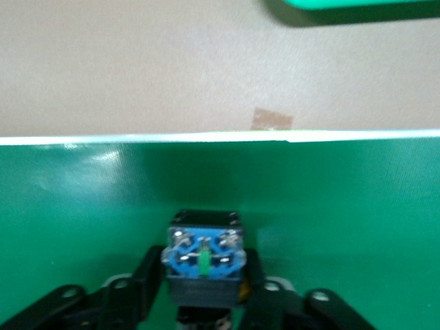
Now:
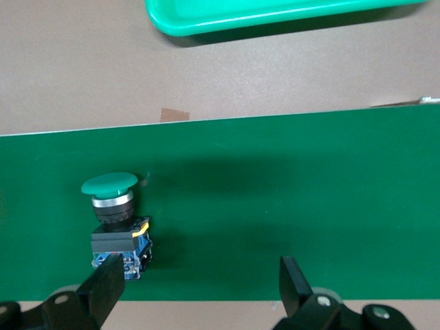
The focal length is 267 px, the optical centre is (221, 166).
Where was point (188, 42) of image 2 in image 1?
[303, 20]
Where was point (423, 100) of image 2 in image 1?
out of view
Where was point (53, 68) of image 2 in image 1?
[102, 43]
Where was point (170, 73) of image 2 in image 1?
[273, 62]
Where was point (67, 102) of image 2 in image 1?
[119, 93]
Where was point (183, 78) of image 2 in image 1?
[290, 70]
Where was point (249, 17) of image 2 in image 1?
out of view
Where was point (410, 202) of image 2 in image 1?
out of view
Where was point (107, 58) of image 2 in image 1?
[184, 34]
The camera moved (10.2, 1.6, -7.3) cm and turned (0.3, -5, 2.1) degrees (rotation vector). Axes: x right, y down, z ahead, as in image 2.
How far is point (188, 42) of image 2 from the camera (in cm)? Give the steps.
Same point in image 1: (303, 20)
Lens distortion: small
Corrected for the turn = (303, 20) rotated by (-0.3, 5, -2.1) degrees = (323, 14)
Disparity in x = 323 - 188 = 135 px
Pixels from centre = 323 - 221 = 102 px
Depth = (focal length * move right - pixels from centre * move ahead) / disparity = (267 * 10.2 - 102 * (-7.3)) / 135 = (2723.4 - (-744.6)) / 135 = 3468 / 135 = 25.7 cm
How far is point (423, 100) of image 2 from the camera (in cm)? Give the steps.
Same point in image 1: out of view, so can't triangulate
Estimated depth: about 24.4 cm
